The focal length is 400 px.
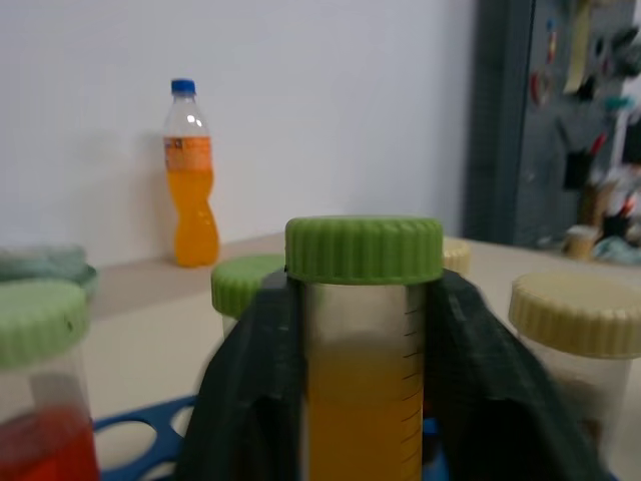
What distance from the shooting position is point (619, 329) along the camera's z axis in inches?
4.22

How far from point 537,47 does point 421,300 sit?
1291 mm

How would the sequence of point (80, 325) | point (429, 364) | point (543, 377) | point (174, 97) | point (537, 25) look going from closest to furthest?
point (543, 377) < point (429, 364) < point (80, 325) < point (174, 97) < point (537, 25)

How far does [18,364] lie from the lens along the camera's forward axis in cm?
10.2

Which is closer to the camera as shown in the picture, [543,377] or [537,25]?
[543,377]

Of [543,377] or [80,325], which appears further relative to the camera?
[80,325]

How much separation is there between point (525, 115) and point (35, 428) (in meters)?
1.261

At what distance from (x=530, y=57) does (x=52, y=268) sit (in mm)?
1205

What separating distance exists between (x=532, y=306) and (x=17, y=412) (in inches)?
5.72

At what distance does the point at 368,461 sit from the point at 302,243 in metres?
0.053

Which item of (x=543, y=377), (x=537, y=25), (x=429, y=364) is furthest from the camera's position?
(x=537, y=25)

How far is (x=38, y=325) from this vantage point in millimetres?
103

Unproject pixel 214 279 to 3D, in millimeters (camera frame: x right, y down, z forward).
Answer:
(-37, 13, 138)

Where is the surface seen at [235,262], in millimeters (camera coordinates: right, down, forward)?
(-32, 7, 148)

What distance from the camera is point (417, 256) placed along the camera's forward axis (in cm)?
7.9

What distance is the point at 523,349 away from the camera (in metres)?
0.071

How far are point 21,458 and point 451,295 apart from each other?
0.123 metres

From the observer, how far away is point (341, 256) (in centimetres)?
7.8

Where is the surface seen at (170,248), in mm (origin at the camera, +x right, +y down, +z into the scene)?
(-236, 9, 621)

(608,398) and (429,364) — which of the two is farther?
(608,398)

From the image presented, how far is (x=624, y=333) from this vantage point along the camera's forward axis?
0.108 metres

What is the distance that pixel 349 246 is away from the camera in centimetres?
7.8

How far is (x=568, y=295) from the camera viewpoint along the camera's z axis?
0.116 metres
